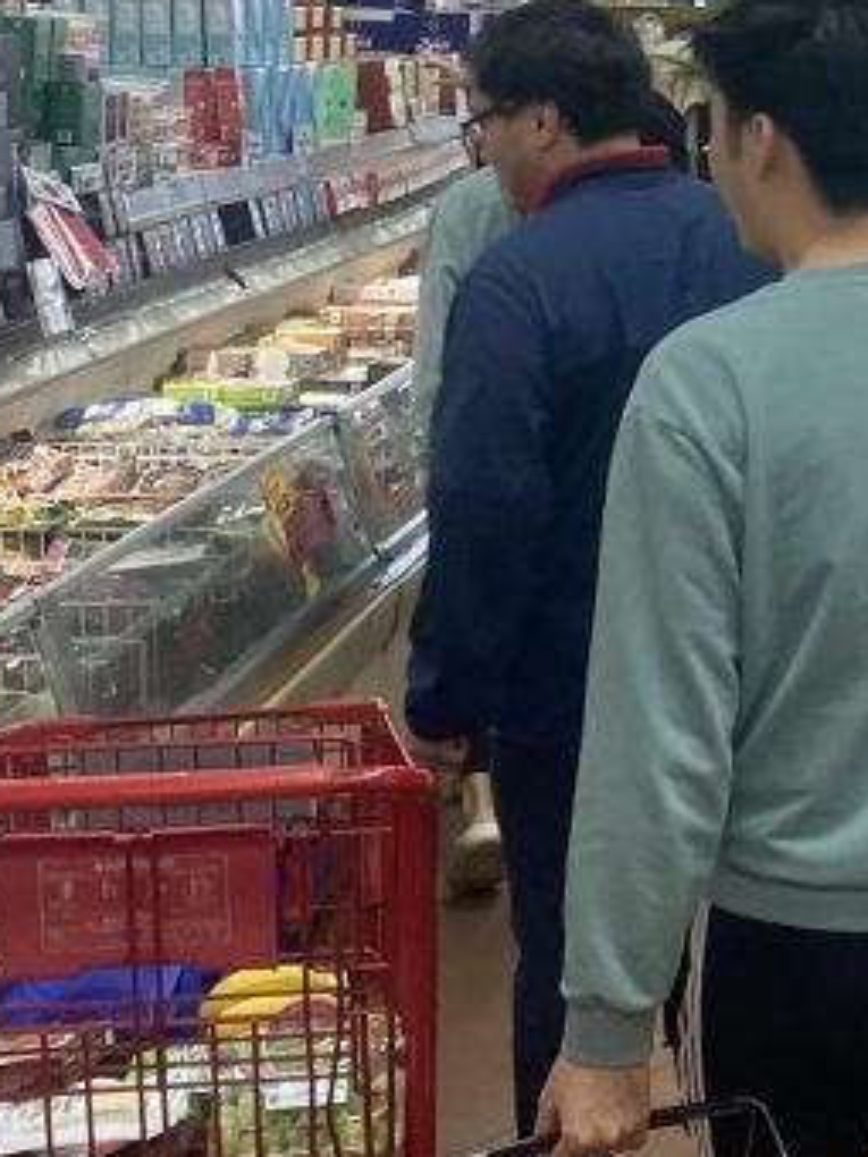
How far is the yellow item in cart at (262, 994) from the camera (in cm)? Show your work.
Edge pixels: (204, 1004), (339, 985)
Actual size ≈ 13.4 cm
Apparent size = sqrt((339 - 204)^2 + (1004 - 985)^2) = 136 px
Focal length ≈ 2600 px
Distance = focal length * actual size / apparent size = 2600 * 13.4 / 136 = 256.2 cm
